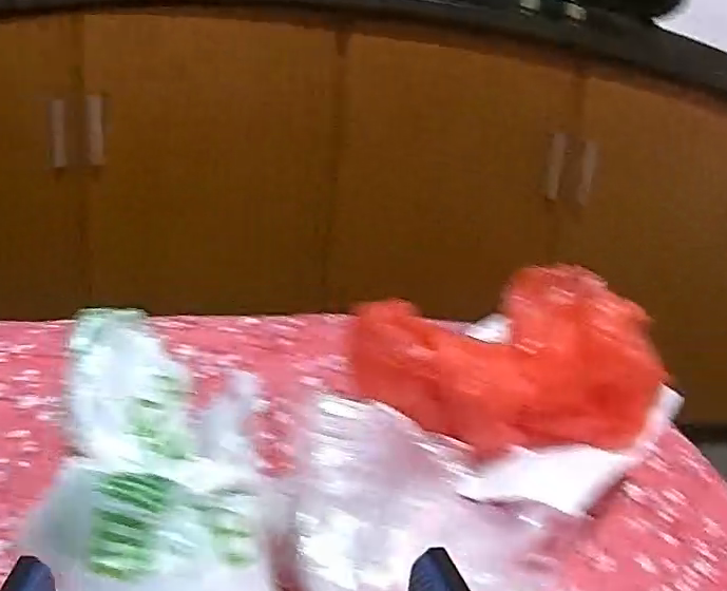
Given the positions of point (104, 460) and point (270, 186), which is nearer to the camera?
point (104, 460)

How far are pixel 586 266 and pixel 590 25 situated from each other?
500 mm

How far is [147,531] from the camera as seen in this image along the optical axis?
15.5 centimetres

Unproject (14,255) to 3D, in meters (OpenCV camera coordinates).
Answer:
(-0.558, -0.079, 0.947)

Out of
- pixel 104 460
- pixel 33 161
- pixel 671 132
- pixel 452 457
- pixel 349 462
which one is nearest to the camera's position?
pixel 104 460

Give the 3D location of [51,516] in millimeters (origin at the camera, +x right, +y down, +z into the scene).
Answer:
(-86, 61, 158)

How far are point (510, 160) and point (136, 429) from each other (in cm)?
89.8

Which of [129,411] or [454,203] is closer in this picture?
[129,411]

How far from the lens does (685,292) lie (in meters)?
1.15

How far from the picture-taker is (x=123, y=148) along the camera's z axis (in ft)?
3.00

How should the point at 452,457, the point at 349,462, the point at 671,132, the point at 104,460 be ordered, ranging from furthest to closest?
the point at 671,132, the point at 452,457, the point at 349,462, the point at 104,460

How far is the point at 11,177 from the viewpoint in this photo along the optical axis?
0.90 metres

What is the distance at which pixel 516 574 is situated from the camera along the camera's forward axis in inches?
9.09

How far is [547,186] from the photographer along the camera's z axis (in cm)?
103.3

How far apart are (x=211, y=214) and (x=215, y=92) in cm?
19.1

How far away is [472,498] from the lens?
23.8 cm

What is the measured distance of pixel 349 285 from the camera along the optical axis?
105.5 centimetres

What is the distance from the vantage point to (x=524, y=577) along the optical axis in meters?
0.23

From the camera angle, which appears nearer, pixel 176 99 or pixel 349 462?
pixel 349 462

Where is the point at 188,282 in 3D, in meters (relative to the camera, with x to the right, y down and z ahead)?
(-0.277, -0.024, 1.012)

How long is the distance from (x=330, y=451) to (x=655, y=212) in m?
1.03

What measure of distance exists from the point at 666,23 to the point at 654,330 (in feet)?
2.90

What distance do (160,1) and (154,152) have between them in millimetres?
232
